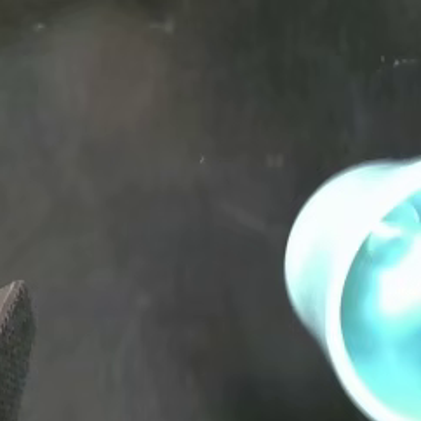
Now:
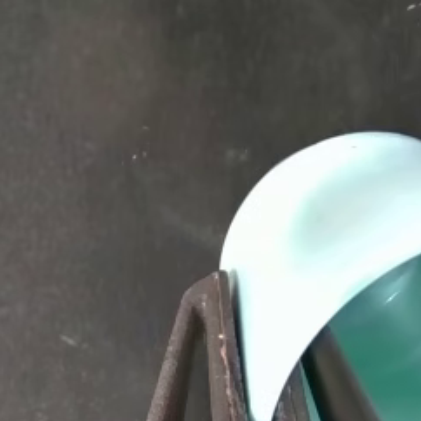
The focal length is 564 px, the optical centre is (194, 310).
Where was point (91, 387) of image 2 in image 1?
[159, 342]
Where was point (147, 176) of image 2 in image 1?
[210, 176]
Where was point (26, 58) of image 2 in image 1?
[132, 92]
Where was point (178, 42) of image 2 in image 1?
[236, 84]
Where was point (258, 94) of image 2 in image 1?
[291, 120]
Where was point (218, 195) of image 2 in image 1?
[261, 192]
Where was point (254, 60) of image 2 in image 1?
[288, 96]
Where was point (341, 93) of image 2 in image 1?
[350, 120]
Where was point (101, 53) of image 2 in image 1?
[183, 89]
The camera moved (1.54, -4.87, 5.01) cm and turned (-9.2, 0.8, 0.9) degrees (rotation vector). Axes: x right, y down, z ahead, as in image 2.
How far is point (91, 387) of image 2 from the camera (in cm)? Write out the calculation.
In image 1: (159, 342)
Lens distortion: small
Without the rotation = (159, 342) rotated by (9.2, -0.8, -0.9) degrees = (151, 252)
Parallax in y = 252 - 387 = -135 px
Pixels from centre = 252 - 310 = -58 px
Depth = (focal length * move down - pixels from centre * move ahead) / parallax = (564 * (-4.87) - (-58) * 5.01) / (-135) = (-2746.68 - (-290.58)) / (-135) = -2456.1 / (-135) = 18.2 cm
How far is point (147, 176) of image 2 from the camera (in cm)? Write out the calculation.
In image 1: (210, 176)
Lens distortion: small
Without the rotation = (210, 176) rotated by (9.2, -0.8, -0.9) degrees = (200, 75)
Parallax in y = 75 - 176 = -101 px
Pixels from centre = 75 - 310 = -235 px
Depth = (focal length * move down - pixels from centre * move ahead) / parallax = (564 * (-4.87) - (-235) * 5.01) / (-101) = (-2746.68 - (-1177.35)) / (-101) = -1569.33 / (-101) = 15.5 cm
